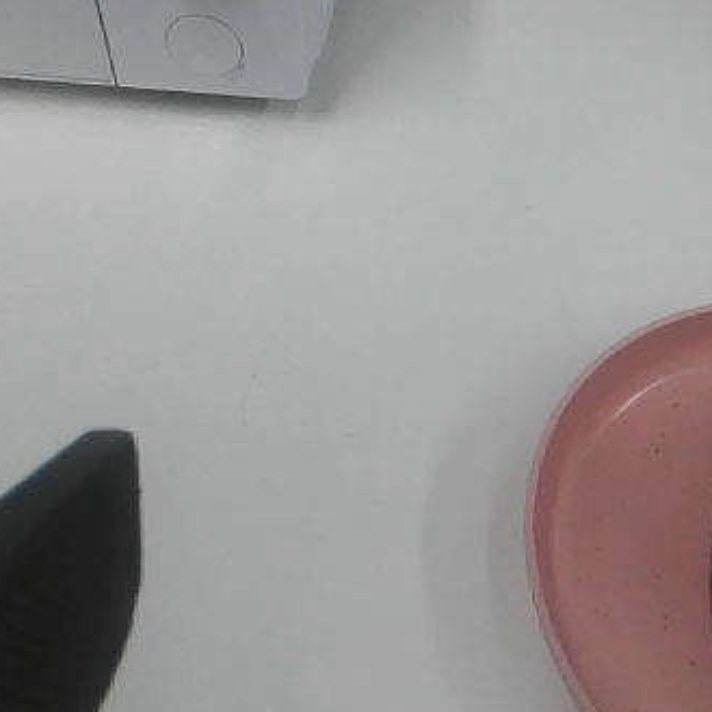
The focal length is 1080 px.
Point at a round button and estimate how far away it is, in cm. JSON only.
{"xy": [202, 42], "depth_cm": 50.2}
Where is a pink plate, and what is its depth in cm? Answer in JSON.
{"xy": [635, 449], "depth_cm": 40.0}
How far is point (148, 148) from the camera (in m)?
0.516
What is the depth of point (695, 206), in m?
0.504
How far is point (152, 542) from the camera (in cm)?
37.8
